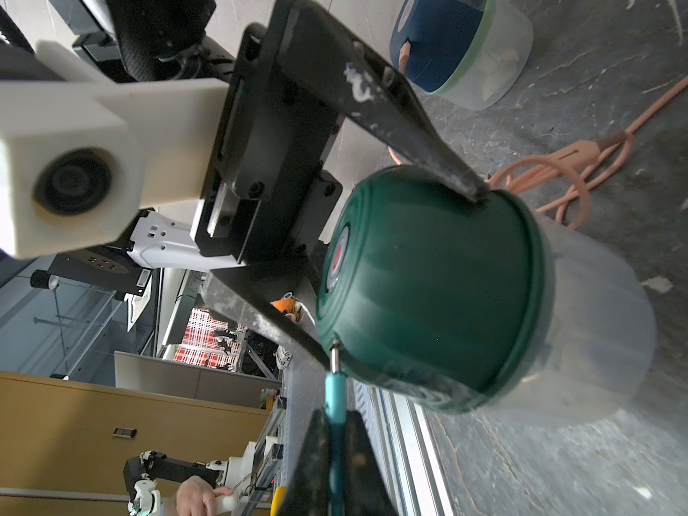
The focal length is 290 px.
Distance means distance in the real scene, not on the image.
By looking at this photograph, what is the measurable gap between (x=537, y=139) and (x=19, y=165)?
0.964 ft

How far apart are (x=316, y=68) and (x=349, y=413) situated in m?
0.10

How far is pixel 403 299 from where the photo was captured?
87mm

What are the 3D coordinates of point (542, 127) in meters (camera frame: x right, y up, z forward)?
(0.160, 0.098, 0.235)

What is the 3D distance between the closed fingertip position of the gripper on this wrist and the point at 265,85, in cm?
11.3

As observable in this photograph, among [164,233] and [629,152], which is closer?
[629,152]

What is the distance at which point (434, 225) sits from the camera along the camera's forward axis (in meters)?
0.09

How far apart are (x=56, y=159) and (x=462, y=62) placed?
29.4cm

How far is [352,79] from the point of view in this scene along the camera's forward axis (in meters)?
0.09

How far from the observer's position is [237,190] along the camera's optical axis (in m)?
0.12

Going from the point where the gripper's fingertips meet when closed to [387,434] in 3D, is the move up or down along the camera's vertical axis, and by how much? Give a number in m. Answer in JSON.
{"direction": "down", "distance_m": 0.133}

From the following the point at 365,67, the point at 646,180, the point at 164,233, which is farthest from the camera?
the point at 164,233

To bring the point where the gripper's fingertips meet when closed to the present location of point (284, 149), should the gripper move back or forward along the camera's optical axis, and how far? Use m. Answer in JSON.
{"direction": "forward", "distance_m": 0.032}

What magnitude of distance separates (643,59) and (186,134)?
10.27 inches

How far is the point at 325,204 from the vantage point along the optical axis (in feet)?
0.55

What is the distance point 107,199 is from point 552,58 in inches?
12.65

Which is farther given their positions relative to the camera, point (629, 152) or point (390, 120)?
point (629, 152)

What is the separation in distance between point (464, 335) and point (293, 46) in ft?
0.34

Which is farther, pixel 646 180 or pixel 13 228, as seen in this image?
pixel 646 180

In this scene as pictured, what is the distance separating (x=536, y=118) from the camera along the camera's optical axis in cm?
24.2

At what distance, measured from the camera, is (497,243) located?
90 millimetres

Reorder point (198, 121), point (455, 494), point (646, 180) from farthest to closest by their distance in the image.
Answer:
point (455, 494), point (646, 180), point (198, 121)

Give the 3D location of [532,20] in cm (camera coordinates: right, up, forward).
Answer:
(17.9, 20.9, 27.6)

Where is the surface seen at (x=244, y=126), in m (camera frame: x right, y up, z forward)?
(-0.039, 0.048, 0.113)

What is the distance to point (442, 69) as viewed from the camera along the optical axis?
0.26m

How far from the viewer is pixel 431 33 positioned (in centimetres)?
24.9

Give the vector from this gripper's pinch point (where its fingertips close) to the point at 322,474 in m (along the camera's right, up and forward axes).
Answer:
(-0.005, 0.004, -0.028)
